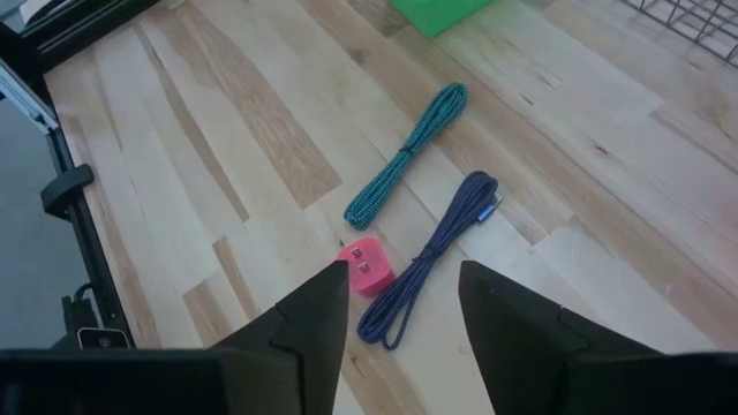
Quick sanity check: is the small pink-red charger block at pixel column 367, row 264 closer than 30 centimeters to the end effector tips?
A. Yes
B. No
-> A
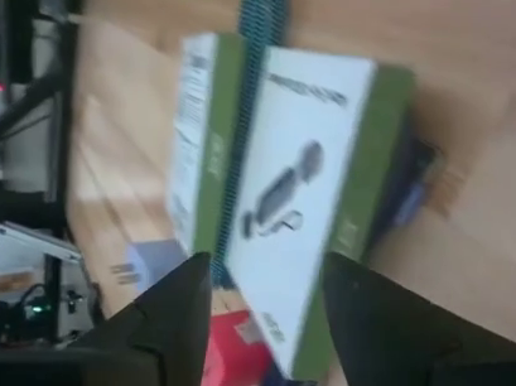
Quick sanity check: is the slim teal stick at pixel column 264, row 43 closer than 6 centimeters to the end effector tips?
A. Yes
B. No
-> B
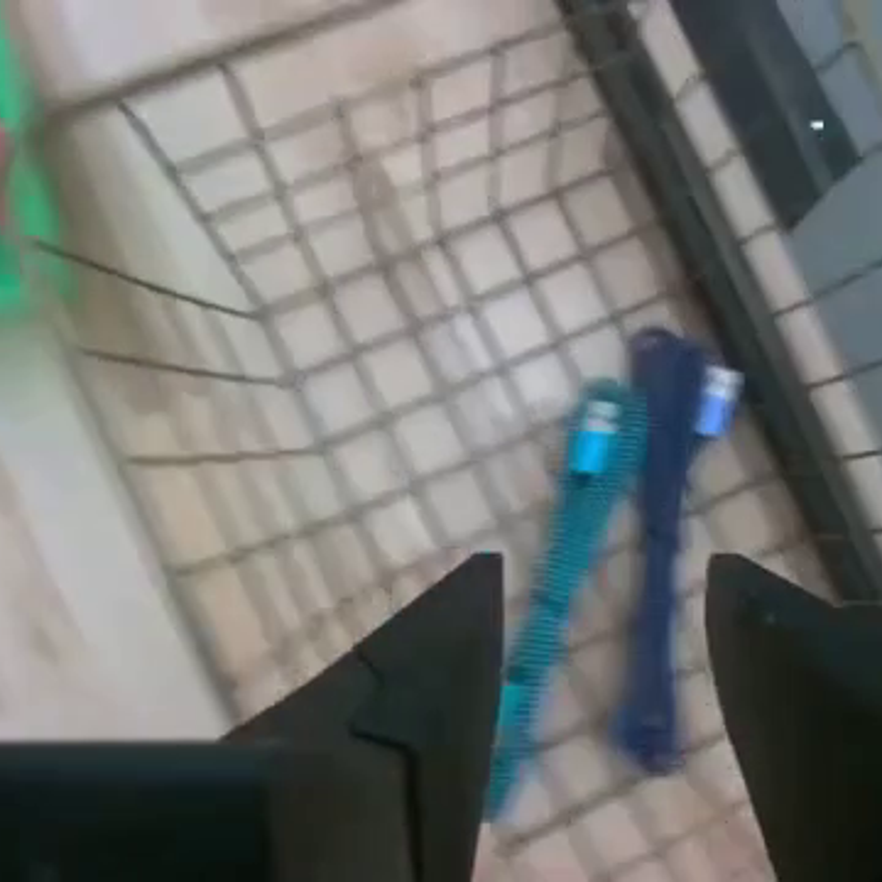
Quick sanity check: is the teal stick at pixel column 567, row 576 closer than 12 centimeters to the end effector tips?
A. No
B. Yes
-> A
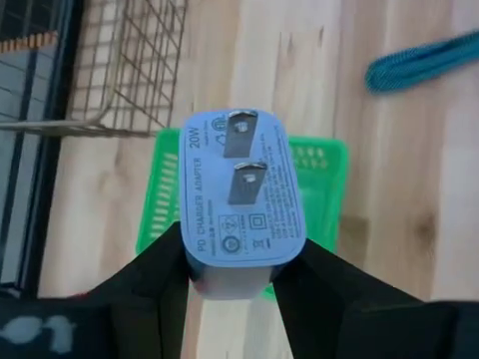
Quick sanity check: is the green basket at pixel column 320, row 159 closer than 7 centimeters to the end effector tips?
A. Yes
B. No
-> B
